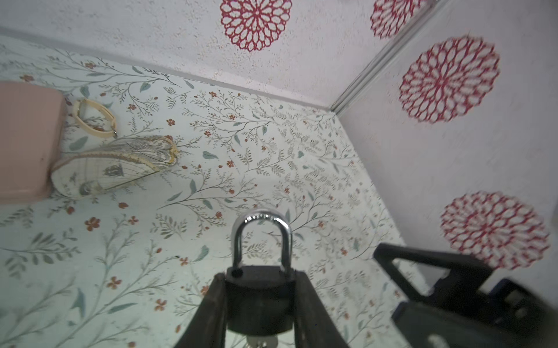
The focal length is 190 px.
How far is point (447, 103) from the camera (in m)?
0.53
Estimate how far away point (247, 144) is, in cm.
46.6
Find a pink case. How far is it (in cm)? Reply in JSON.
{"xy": [32, 105], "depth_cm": 26.8}
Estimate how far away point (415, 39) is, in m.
0.58
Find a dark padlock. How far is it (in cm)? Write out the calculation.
Location: (260, 286)
Edge pixels: (226, 272), (294, 272)
Size in pixels = 294 - 226 = 68 px
Physical size: about 3.1 cm
Depth = focal length * physical size / size in pixels = 190 * 3.1 / 68 = 8.7 cm
